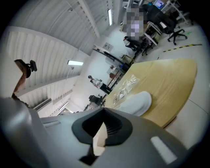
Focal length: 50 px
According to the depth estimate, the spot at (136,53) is 9 ft from the camera.
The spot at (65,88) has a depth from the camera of 10 ft.
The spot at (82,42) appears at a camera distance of 6 ft.
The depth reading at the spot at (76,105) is 15 ft.
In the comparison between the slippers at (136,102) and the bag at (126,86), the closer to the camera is the slippers.
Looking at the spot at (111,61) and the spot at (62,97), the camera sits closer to the spot at (111,61).
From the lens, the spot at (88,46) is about 9 ft away.
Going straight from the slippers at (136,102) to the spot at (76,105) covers 19 ft.
